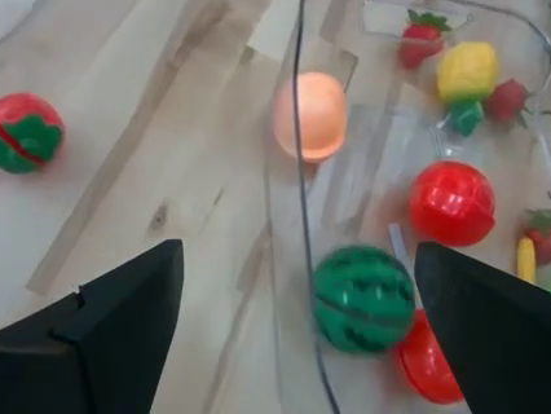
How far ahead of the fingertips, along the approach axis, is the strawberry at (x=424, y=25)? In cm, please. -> 28.2
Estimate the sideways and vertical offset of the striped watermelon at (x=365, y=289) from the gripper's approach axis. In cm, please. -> 4.4 to the right and 7.2 down
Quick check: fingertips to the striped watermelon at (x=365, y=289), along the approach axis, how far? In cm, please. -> 9.4
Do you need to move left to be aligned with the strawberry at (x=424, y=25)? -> No.
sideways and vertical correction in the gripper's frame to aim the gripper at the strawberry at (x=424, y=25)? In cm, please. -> 12.6 to the right and 6.2 up
